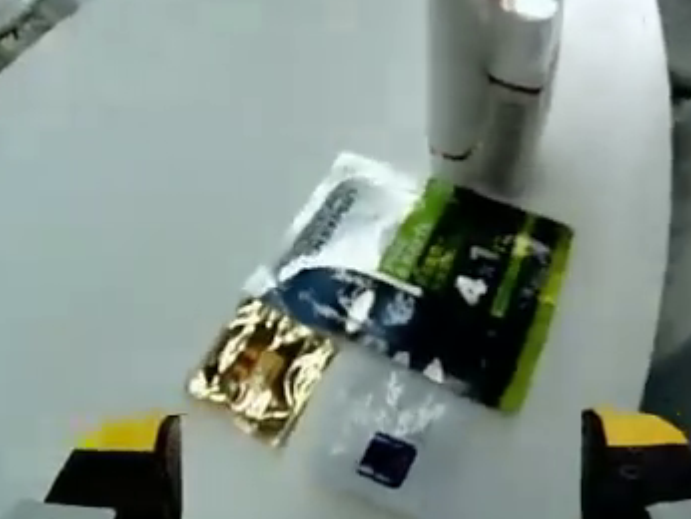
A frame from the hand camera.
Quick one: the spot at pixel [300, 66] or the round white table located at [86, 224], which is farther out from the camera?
spot at pixel [300, 66]
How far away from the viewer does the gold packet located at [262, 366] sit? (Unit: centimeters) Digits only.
20.9
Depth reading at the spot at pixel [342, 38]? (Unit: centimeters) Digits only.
37.9
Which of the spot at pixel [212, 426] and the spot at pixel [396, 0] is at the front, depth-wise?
spot at pixel [212, 426]
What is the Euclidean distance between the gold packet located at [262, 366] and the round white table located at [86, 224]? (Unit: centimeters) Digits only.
19.9
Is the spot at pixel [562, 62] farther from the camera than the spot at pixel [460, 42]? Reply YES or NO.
YES
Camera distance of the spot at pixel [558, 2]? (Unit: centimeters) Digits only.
15.5
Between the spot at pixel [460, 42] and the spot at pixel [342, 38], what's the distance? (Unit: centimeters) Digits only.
25.2
